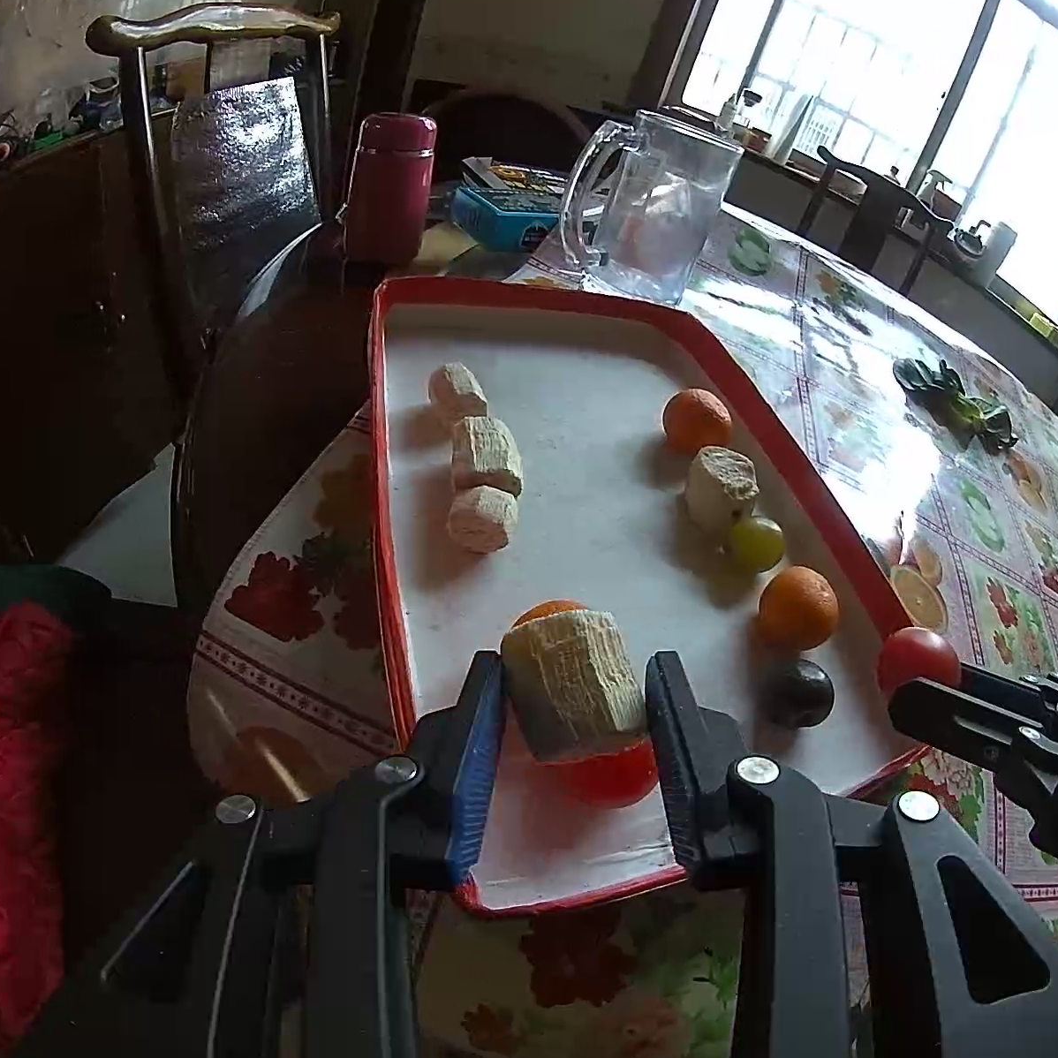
Q: If the pale ridged fruit chunk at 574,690 stays put and the tomato at 912,654 is nudged sideways toward it, is the tomato at 912,654 nudged right or left?
[1] left
[2] right
A: [1]
Q: Which way, leftward or rightward in the camera's view, must the pale ridged fruit chunk be slid to knock into the tomato at 912,654?
[1] rightward
[2] leftward
A: [1]
